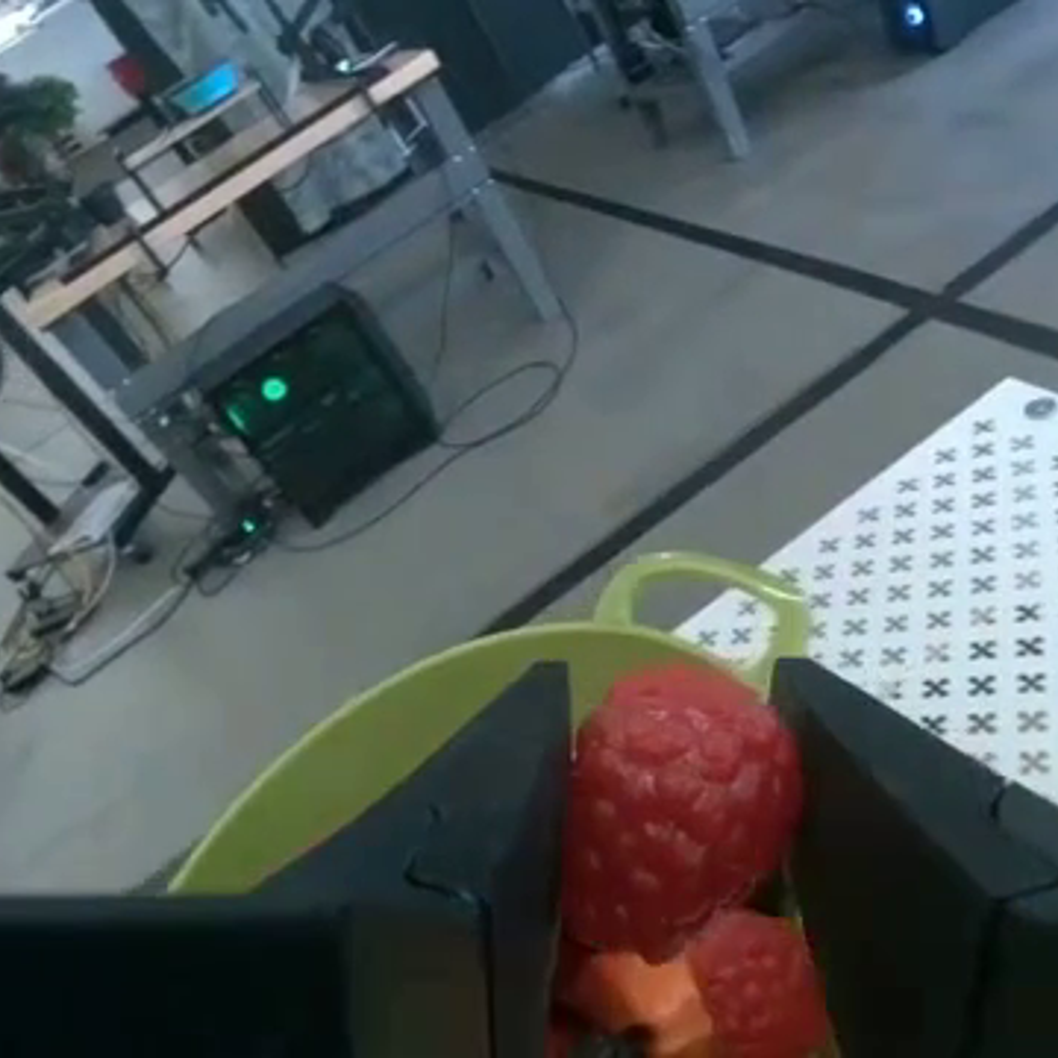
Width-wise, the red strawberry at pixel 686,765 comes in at 2.1 centimetres.
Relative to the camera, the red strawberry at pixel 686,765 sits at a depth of 8.4 centimetres.
